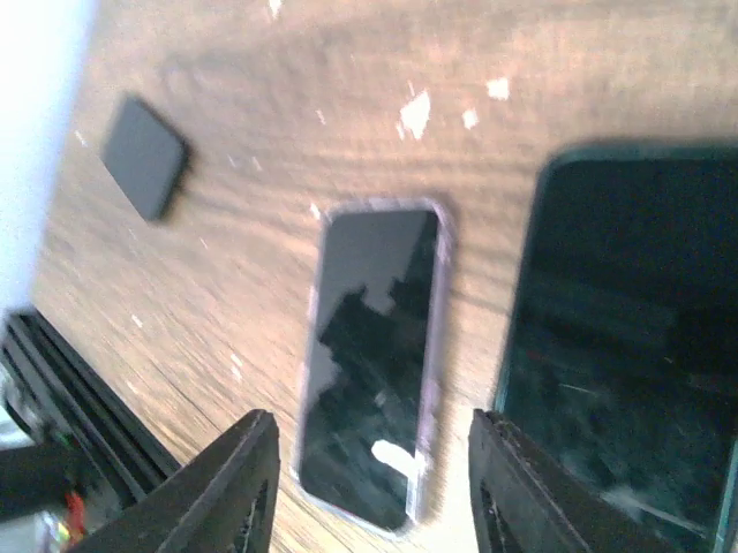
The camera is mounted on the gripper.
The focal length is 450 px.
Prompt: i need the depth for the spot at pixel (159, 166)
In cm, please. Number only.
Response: 35.8

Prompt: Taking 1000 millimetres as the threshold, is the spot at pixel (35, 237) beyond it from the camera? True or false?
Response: False

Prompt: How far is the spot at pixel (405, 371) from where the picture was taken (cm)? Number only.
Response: 19.9

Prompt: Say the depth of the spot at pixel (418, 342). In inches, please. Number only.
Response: 7.8

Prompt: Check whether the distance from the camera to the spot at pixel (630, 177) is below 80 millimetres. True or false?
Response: False

